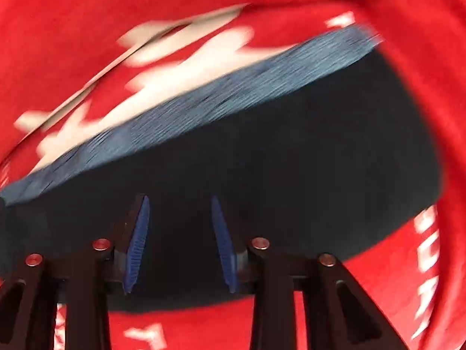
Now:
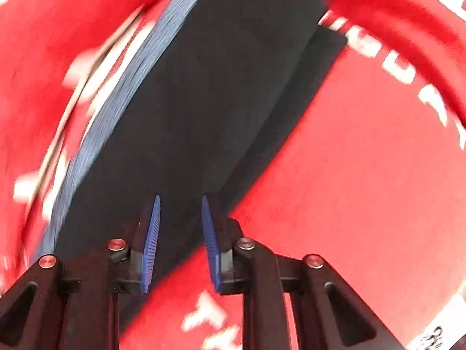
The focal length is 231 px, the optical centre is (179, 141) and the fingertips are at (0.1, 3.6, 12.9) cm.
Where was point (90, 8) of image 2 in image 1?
out of view
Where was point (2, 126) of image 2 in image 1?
[26, 59]
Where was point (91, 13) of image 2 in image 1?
out of view
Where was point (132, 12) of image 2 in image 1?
[236, 5]
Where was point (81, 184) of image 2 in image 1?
[98, 168]
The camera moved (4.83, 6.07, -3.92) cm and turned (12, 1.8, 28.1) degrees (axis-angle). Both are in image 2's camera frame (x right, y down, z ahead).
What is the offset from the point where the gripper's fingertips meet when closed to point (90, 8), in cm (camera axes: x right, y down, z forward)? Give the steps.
In image 1: out of view, so can't triangulate
Estimated depth ≈ 21.1 cm
Right of the camera ≈ -9.8 cm
Down from the camera ≈ -14.6 cm
Offset = (right, down, depth) - fingertips = (-9.8, -14.6, 21.1) - (0.1, 3.6, 12.9) = (-9.9, -18.2, 8.2) cm
Between the fingers? no
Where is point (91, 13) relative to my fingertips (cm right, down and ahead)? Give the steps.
In image 1: out of view, so can't triangulate
Estimated depth ≈ 21.6 cm
Right of the camera ≈ -9.8 cm
Down from the camera ≈ -14.3 cm
Offset = (right, down, depth) - fingertips = (-9.8, -14.3, 21.6) - (0.1, 3.6, 12.9) = (-9.9, -17.9, 8.7) cm
Between the fingers? no
